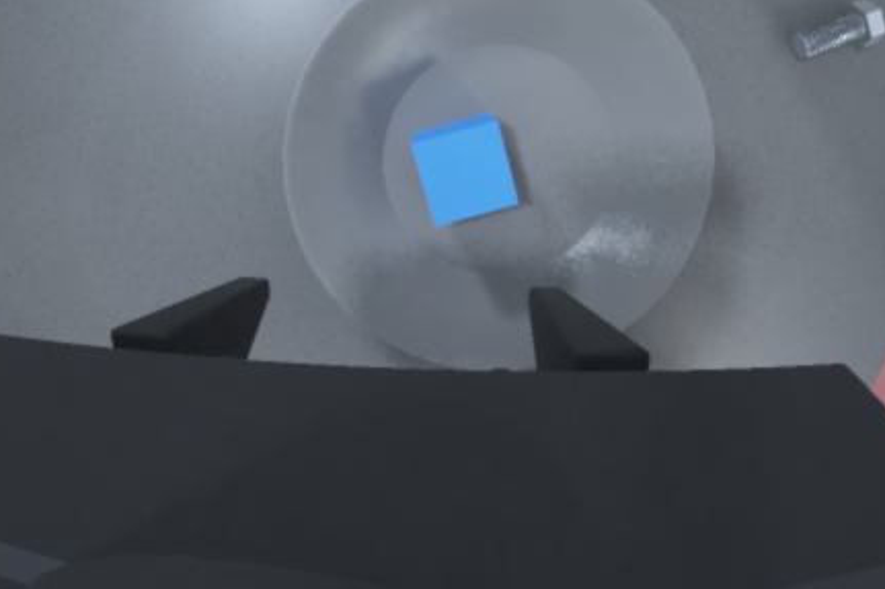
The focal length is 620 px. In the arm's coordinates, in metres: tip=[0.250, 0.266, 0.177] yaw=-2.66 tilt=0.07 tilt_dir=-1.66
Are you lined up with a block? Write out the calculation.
Block: at (465, 169)
Spot straight below the gripper: (411, 177)
Gap right in the image: about 0.019 m
Gap up in the image: about 0.009 m
Image right, in the arm's axes = (cos(yaw), sin(yaw)) = (cos(-2.66), sin(-2.66)) = (-0.886, -0.463)
Image up, in the arm's axes = (-sin(yaw), cos(yaw)) = (0.463, -0.886)
Move = gap right * image right + gap up * image up = 0.019 * (-0.886, -0.463) + 0.009 * (0.463, -0.886) = (-0.013, -0.017) m
New position = tip + move = (0.250, 0.266) + (-0.013, -0.017) = (0.237, 0.249) m
Distance to move = sqrt((-0.013)^2 + (-0.017)^2) = 0.021 m
Lined up (within 0.02 m)? 0.021 >= 0.02, so no
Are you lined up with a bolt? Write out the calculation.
Bolt: at (851, 27)
Spot straight below the gripper: (411, 177)
Gap right in the image: about 0.191 m
Gap up in the image: about 0.078 m
Image right, in the arm's axes = (cos(yaw), sin(yaw)) = (cos(-2.66), sin(-2.66)) = (-0.886, -0.463)
Image up, in the arm's axes = (-sin(yaw), cos(yaw)) = (0.463, -0.886)
Move = gap right * image right + gap up * image up = 0.191 * (-0.886, -0.463) + 0.078 * (0.463, -0.886) = (-0.133, -0.158) m
New position = tip + move = (0.250, 0.266) + (-0.133, -0.158) = (0.117, 0.108) m
Distance to move = sqrt((-0.133)^2 + (-0.158)^2) = 0.207 m
Lined up (within 0.02 m)? 0.207 >= 0.02, so no
